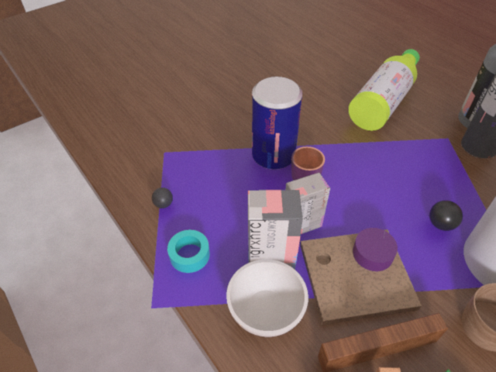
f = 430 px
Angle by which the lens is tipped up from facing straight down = 41 degrees
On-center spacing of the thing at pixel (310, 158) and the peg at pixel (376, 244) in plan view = 15.6 cm
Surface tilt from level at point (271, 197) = 0 degrees
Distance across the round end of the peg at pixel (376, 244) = 4.9 cm
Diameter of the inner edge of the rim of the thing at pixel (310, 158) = 4.1 cm
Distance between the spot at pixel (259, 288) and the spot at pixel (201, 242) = 9.1 cm
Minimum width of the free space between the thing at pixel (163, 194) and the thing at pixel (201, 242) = 5.2 cm
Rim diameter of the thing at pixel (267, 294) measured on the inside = 8.1 cm
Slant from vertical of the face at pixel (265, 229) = 0 degrees
